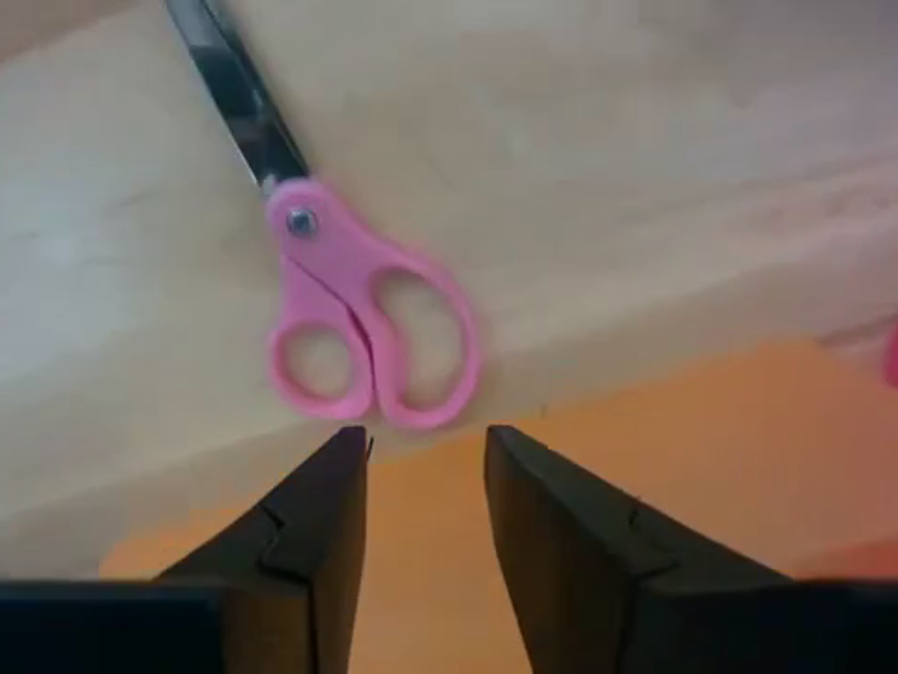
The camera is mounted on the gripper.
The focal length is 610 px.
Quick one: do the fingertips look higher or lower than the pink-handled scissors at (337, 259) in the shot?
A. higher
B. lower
B

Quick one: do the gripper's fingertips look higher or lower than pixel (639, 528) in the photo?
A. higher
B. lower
A

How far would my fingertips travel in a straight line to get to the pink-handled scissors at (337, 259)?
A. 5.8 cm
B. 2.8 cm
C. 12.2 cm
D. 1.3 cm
A

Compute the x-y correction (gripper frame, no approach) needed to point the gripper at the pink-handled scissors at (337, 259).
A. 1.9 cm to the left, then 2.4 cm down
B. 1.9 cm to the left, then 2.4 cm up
B

